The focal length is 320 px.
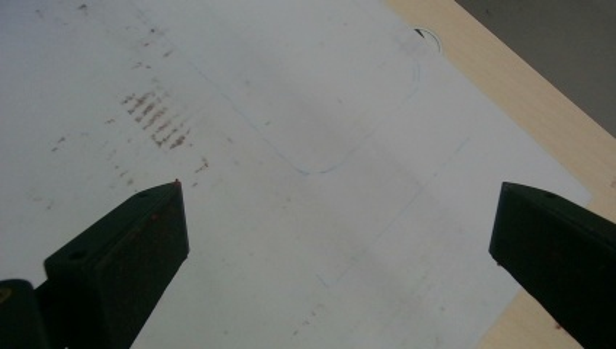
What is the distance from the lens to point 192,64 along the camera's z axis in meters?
0.315

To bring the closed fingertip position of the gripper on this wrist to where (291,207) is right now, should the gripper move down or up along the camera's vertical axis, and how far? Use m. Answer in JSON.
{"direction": "down", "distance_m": 0.024}

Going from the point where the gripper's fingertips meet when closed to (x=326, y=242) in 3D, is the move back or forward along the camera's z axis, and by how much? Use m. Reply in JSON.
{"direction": "forward", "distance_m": 0.170}

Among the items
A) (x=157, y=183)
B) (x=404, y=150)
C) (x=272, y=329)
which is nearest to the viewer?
(x=272, y=329)

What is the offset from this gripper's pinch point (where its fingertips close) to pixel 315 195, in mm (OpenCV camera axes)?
(-1, 13, 180)

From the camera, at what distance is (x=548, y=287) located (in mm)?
77

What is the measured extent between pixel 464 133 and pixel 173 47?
30.7 centimetres

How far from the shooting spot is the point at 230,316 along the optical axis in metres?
0.262

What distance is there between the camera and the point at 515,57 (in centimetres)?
36.8

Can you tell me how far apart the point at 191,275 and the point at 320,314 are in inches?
4.51

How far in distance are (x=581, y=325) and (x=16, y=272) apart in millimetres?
357

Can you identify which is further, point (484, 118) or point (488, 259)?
point (484, 118)

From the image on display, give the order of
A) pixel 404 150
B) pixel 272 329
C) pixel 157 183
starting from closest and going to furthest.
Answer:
1. pixel 272 329
2. pixel 157 183
3. pixel 404 150

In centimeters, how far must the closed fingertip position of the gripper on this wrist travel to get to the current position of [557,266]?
6.5

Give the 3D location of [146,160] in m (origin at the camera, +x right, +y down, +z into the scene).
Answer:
(-0.148, -0.012, 0.288)

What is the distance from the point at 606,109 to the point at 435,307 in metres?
1.280

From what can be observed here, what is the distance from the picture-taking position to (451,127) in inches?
12.59

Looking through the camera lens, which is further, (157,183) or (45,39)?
(45,39)

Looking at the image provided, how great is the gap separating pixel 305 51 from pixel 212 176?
160mm

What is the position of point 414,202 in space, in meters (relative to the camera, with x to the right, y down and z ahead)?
(0.101, 0.027, 0.297)

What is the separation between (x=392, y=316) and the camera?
27.1 centimetres

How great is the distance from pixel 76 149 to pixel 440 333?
364 millimetres

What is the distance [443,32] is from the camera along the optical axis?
1.201ft

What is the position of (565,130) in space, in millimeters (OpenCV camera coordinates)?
(289, -49, 350)

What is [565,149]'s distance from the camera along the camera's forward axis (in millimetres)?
344

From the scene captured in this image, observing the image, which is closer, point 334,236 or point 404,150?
point 334,236

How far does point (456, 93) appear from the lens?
1.082ft
